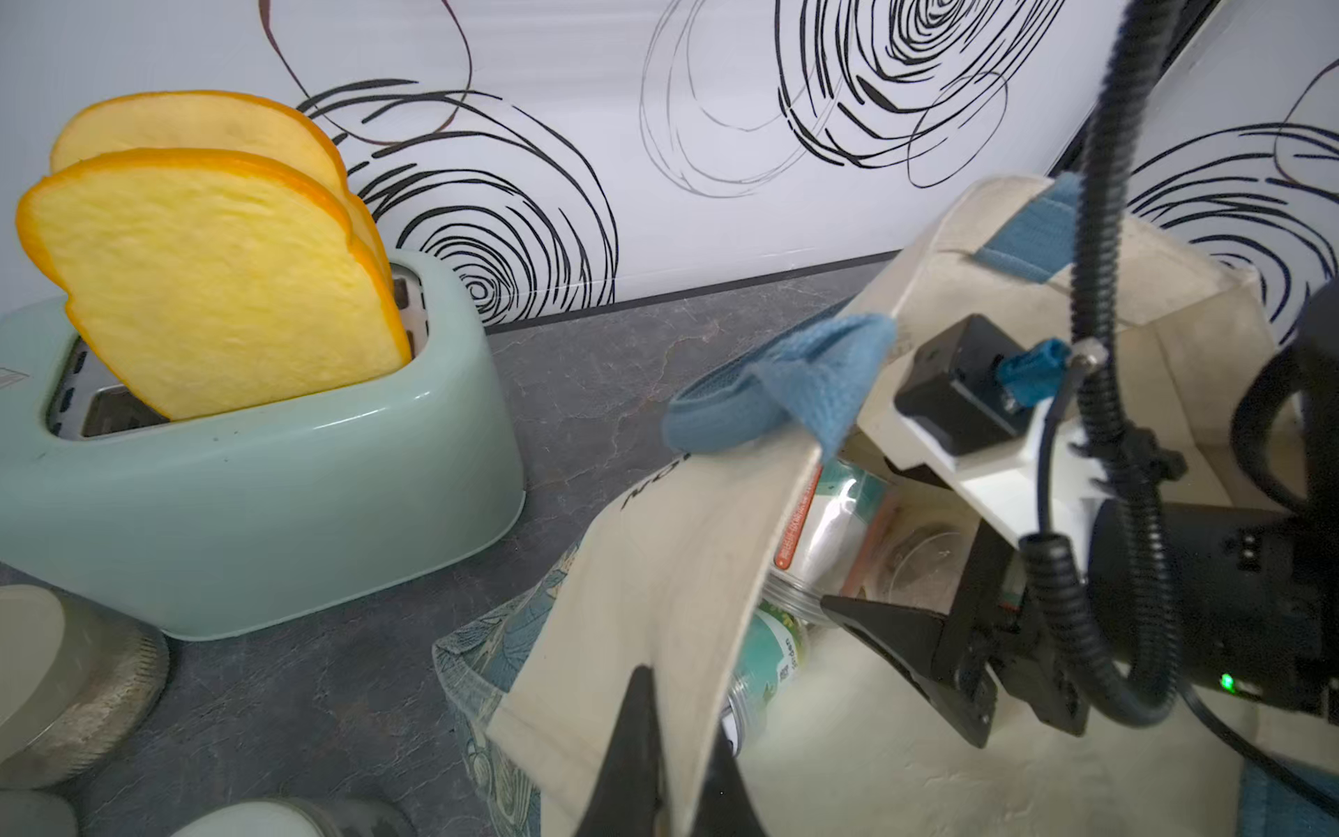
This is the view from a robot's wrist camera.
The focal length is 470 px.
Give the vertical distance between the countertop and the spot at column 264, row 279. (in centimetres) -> ~20 centimetres
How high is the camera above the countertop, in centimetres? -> ~34 centimetres
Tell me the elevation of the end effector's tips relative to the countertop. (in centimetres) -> ~23 centimetres
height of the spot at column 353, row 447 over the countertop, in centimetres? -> ~15 centimetres
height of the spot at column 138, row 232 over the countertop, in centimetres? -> ~23 centimetres
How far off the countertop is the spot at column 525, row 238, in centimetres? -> ~6 centimetres
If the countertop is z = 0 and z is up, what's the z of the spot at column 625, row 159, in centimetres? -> ~12 centimetres
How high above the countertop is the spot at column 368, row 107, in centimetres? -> ~17 centimetres
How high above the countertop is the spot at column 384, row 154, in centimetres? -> ~14 centimetres
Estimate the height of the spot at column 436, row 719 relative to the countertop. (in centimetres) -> ~0 centimetres
